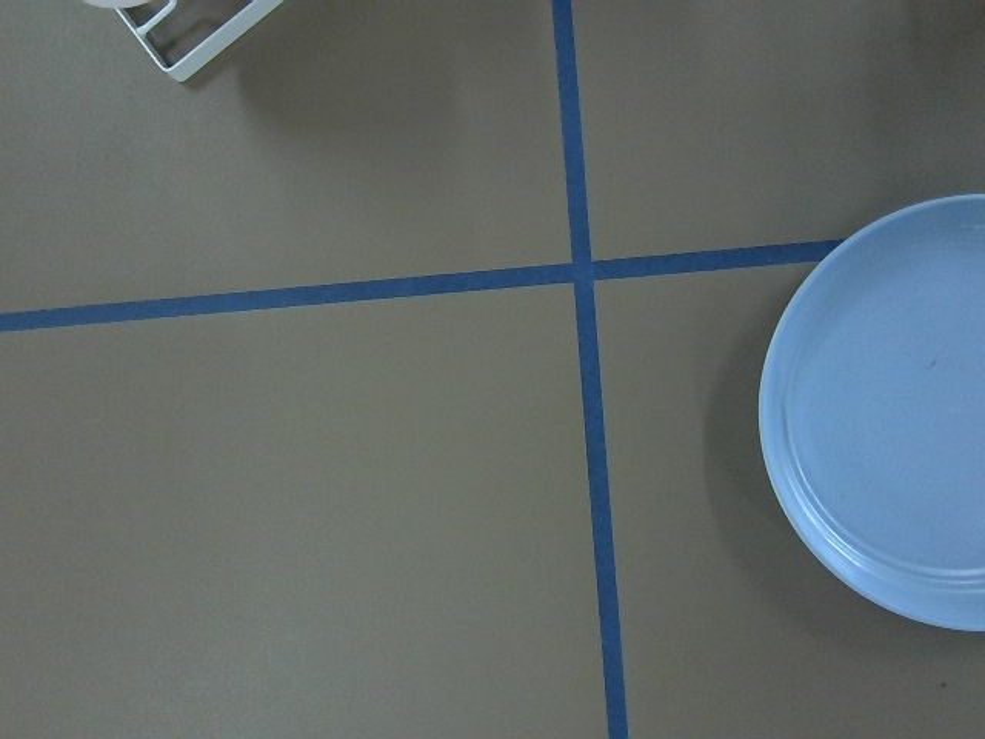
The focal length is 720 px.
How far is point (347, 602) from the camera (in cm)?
37.7
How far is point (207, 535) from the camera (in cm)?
38.3
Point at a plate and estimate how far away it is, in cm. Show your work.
Pixel: (893, 416)
Edge pixels: (871, 224), (871, 601)
Size in pixels = 601 - 224 = 377 px
True size ≈ 17.8 cm
Distance = focal length * true size / size in pixels = 720 * 17.8 / 377 = 34.0 cm
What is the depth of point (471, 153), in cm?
36.9
